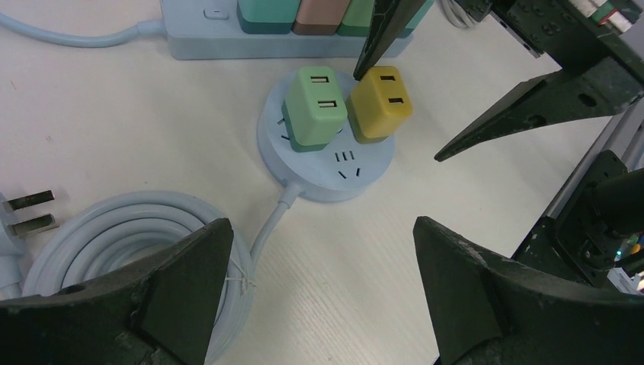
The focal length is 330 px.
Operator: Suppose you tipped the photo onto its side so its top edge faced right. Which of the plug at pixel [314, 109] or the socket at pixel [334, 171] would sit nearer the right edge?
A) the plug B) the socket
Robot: A
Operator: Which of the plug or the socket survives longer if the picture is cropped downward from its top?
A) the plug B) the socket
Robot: B
